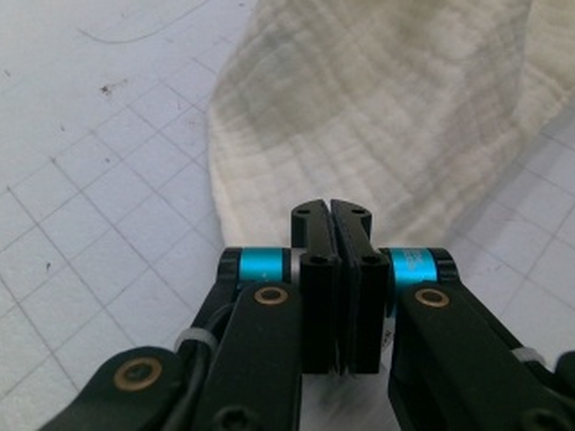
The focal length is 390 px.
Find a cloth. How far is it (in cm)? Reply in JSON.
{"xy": [394, 99], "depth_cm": 14.4}
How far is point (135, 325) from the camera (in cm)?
12.4
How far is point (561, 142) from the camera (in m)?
0.153
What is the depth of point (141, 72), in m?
0.189
